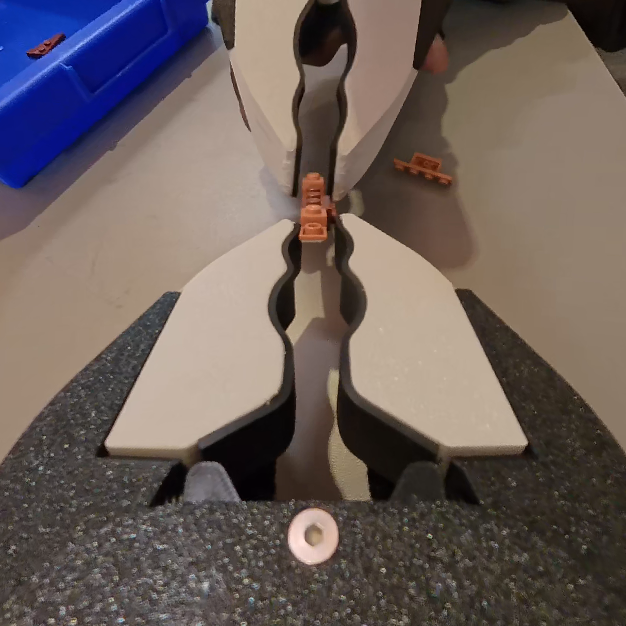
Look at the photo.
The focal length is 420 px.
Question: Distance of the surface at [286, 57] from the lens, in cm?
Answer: 13.4 cm.

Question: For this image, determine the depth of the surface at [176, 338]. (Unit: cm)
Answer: 8.4 cm.

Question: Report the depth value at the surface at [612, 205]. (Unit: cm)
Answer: 19.6 cm.

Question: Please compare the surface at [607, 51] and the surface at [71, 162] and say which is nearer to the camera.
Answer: The surface at [71, 162].

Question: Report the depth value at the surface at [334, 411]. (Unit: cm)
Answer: 16.7 cm.

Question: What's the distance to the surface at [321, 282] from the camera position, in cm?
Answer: 19.1 cm.

